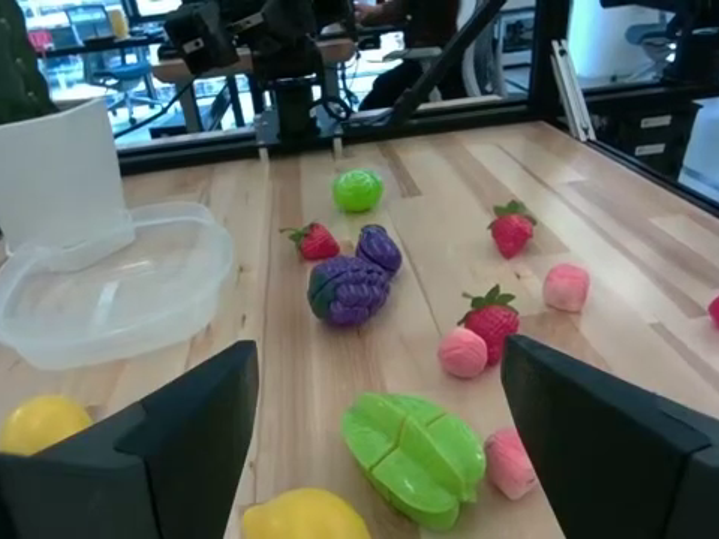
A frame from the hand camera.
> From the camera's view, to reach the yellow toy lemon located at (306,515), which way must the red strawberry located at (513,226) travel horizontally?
left
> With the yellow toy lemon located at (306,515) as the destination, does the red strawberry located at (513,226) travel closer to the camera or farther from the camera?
closer
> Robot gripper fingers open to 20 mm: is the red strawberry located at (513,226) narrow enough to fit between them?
No
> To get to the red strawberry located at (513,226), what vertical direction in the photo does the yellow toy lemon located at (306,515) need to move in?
up
